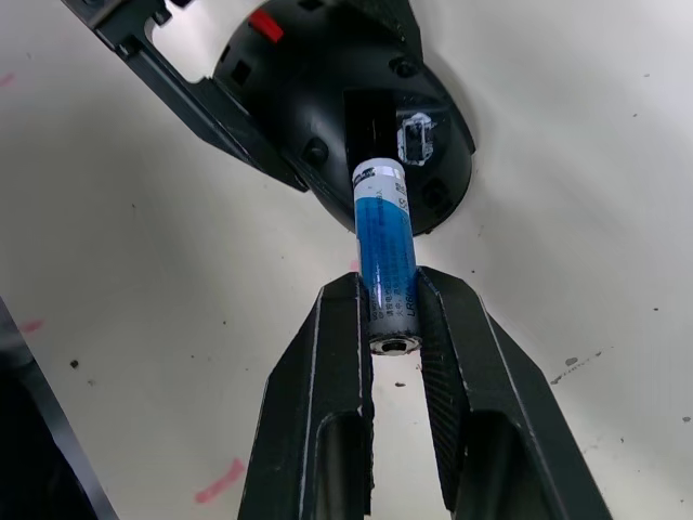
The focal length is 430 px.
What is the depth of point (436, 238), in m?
0.158
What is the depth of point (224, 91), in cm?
14.3
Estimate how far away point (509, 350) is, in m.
0.067
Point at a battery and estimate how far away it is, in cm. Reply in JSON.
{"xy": [381, 205], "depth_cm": 11.1}
